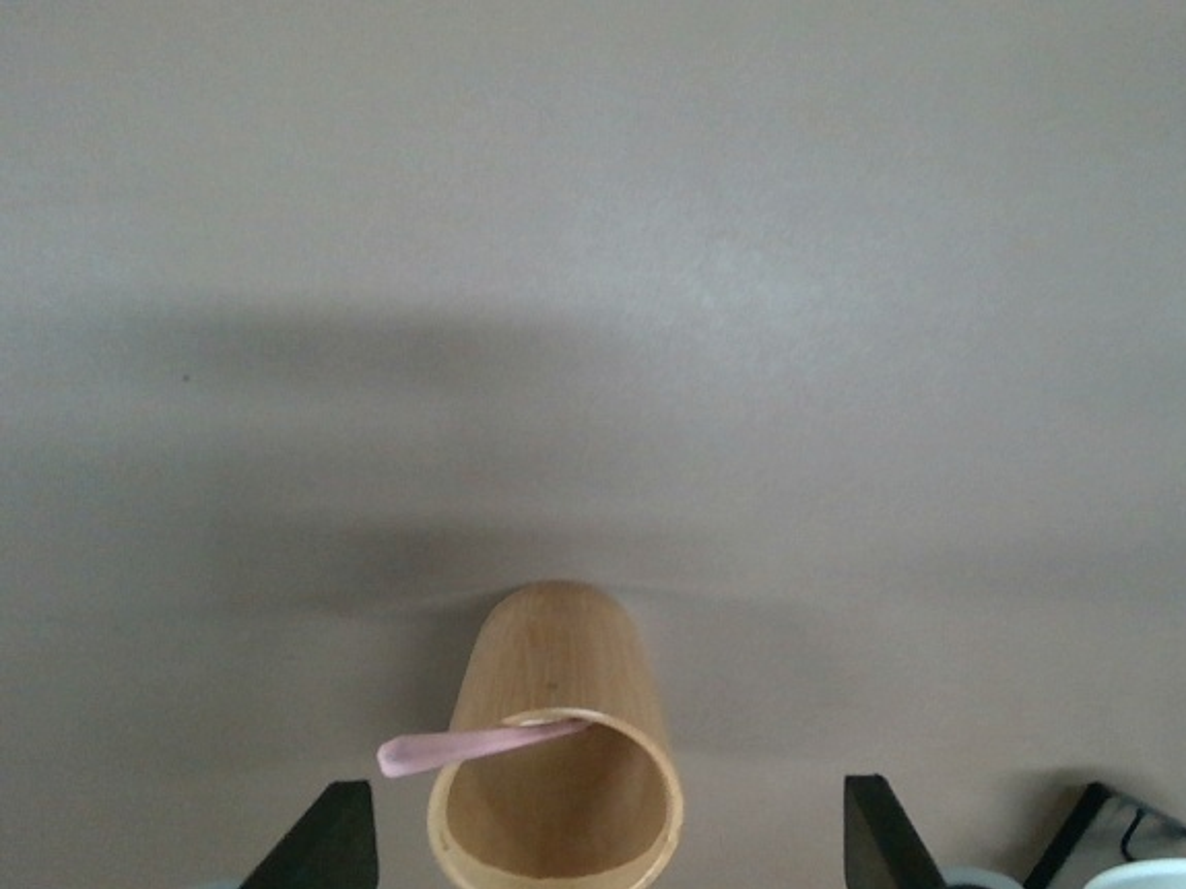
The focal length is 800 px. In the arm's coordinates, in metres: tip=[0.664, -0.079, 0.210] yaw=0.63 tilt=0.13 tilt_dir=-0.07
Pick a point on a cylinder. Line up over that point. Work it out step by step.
Cylinder: pixel (553, 683)
Spot straight below the gripper: (590, 539)
Gap right in the picture ~ -0.015 m
Gap up in the picture ~ -0.024 m
Picture right, in the arm's axes = (cos(yaw), sin(yaw)) = (cos(0.63), sin(0.63)) = (0.808, 0.589)
Picture up, in the arm's axes = (-sin(yaw), cos(yaw)) = (-0.589, 0.808)
Move = gap right * picture right + gap up * picture up = -0.015 * (0.808, 0.589) + (-0.024) * (-0.589, 0.808) = (0.002, -0.028) m
Target = tip + move = (0.664, -0.079) + (0.002, -0.028) = (0.666, -0.107) m
Length of the move = sqrt(0.002**2 + (-0.028)**2) = 0.028 m
Lined up to begin with (within 0.02 m)? 0.028 >= 0.02, so no
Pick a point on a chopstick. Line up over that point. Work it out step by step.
Chopstick: pixel (465, 749)
Spot straight below the gripper: (590, 539)
Gap right in the picture ~ -0.036 m
Gap up in the picture ~ -0.016 m
Picture right, in the arm's axes = (cos(yaw), sin(yaw)) = (cos(0.63), sin(0.63)) = (0.808, 0.589)
Picture up, in the arm's axes = (-sin(yaw), cos(yaw)) = (-0.589, 0.808)
Move = gap right * picture right + gap up * picture up = -0.036 * (0.808, 0.589) + (-0.016) * (-0.589, 0.808) = (-0.020, -0.034) m
Target = tip + move = (0.664, -0.079) + (-0.020, -0.034) = (0.644, -0.113) m
Length of the move = sqrt((-0.020)**2 + (-0.034)**2) = 0.039 m
Lined up to begin with (within 0.02 m)? 0.039 >= 0.02, so no
